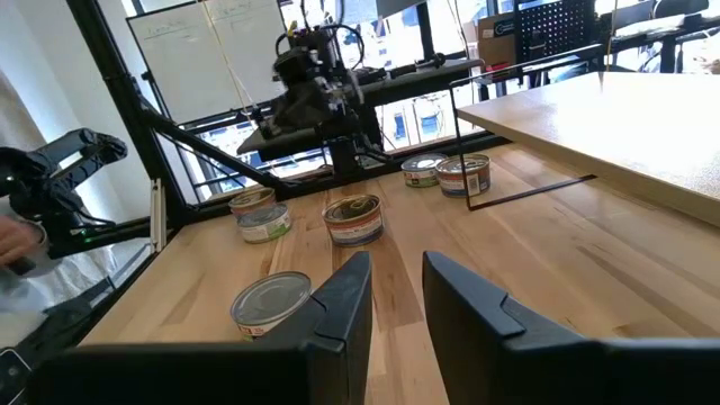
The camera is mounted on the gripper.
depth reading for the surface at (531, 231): 0.44 metres.
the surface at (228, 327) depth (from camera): 0.40 metres.
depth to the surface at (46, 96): 2.48 metres.
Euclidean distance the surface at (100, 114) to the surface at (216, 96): 0.94 metres.
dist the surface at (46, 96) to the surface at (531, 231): 3.24 metres.
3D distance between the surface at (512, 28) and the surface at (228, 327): 2.23 metres.
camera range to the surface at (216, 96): 2.62 metres.
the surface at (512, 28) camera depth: 2.05 metres.
